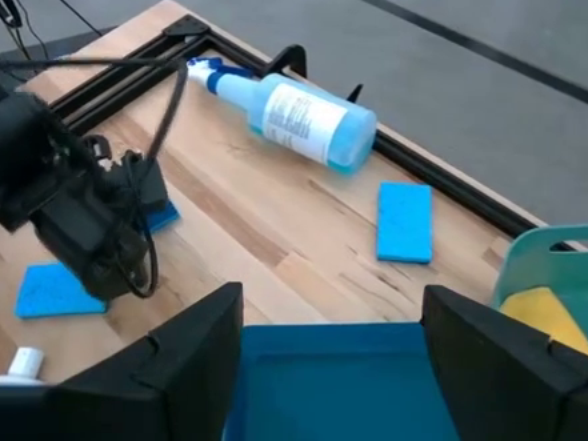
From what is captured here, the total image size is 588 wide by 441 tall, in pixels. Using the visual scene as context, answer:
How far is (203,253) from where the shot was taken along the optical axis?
0.54 meters

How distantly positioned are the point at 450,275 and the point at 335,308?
0.459 ft

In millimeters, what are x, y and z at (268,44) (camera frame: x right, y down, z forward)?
(-123, -862, 2139)

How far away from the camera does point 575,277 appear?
1.500ft

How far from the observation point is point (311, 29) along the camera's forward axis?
217.5 centimetres

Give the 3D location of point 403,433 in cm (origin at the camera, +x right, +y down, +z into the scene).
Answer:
(10.7, 20.8, 42.0)

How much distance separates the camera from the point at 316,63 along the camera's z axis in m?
2.04

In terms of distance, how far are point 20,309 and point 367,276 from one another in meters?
0.40

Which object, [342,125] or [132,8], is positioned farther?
[132,8]

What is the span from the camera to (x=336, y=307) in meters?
0.49

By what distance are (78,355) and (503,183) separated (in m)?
1.55

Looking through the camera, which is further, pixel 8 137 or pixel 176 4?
pixel 176 4

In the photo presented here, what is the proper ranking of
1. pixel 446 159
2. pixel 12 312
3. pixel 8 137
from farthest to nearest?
1. pixel 446 159
2. pixel 12 312
3. pixel 8 137

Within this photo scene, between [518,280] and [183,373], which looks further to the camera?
[518,280]

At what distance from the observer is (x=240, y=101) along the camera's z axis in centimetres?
59.8

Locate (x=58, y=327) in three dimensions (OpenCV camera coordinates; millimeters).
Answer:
(-273, 124, 499)

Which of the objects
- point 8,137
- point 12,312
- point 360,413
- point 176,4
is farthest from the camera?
point 176,4

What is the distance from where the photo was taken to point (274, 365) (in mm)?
462

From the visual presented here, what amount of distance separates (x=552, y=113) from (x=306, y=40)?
1.15 meters

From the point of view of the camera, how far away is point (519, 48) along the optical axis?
2017mm

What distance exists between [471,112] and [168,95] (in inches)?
58.63

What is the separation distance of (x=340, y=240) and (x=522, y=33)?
6.752 ft

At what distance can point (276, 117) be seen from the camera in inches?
21.93
